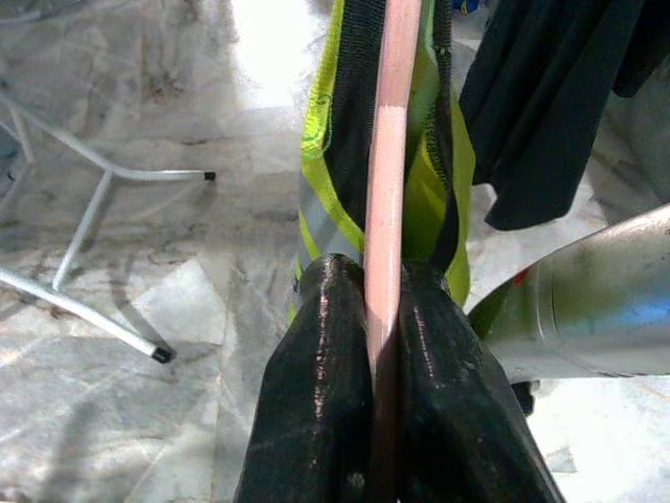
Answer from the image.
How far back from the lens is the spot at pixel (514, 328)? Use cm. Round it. 32 cm
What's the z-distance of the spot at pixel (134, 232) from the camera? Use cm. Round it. 105 cm
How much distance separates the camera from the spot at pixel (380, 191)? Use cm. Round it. 8 cm
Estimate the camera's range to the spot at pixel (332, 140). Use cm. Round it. 11 cm
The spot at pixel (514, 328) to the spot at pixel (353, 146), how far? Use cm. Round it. 27 cm
